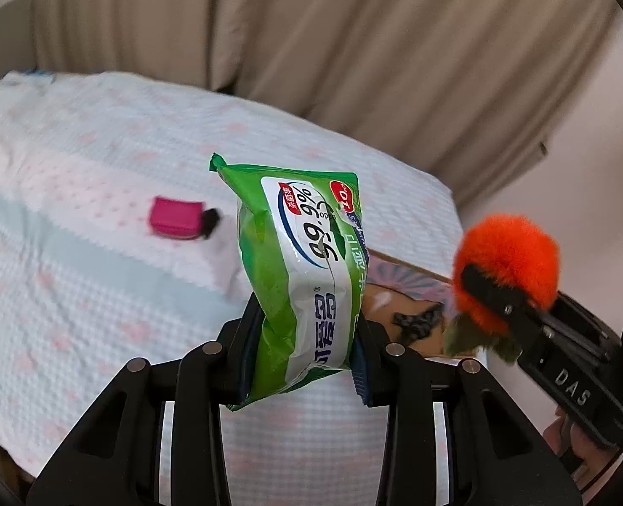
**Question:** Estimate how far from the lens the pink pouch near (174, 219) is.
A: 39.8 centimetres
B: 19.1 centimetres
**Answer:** A

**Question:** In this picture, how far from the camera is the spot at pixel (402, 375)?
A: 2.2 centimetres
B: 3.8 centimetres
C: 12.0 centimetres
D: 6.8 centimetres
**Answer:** D

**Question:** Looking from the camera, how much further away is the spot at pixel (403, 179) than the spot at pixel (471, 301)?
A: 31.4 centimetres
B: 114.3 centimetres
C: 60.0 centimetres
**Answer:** C

